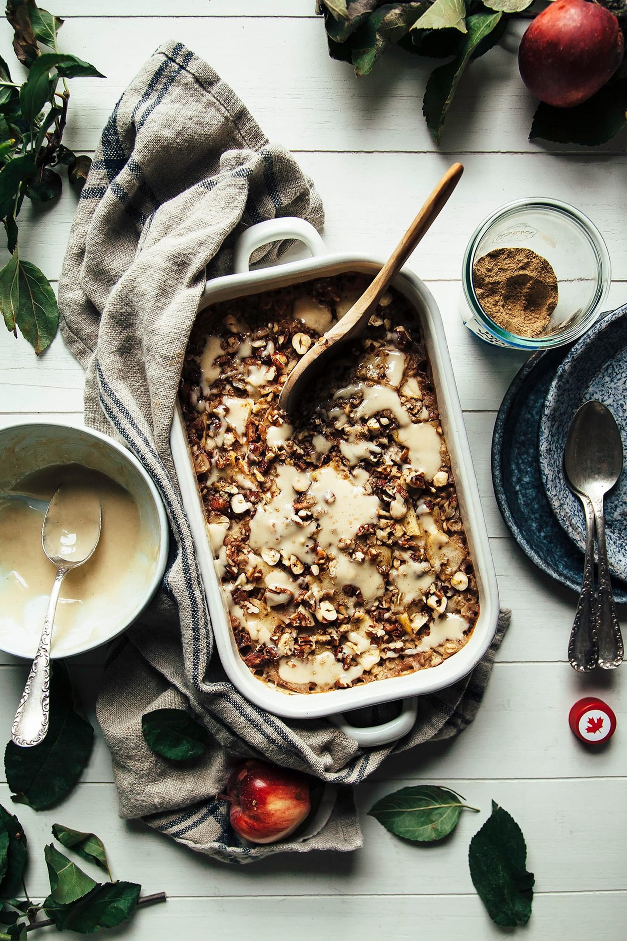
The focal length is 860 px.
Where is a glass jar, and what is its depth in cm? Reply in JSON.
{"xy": [564, 260], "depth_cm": 65.6}
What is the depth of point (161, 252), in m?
0.612
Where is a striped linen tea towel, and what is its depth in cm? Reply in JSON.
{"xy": [132, 387], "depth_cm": 64.0}
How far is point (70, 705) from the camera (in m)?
0.661
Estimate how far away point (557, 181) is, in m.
0.680
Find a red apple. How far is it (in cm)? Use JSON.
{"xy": [267, 801], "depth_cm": 62.2}
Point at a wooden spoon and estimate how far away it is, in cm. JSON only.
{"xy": [369, 295], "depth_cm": 57.4}
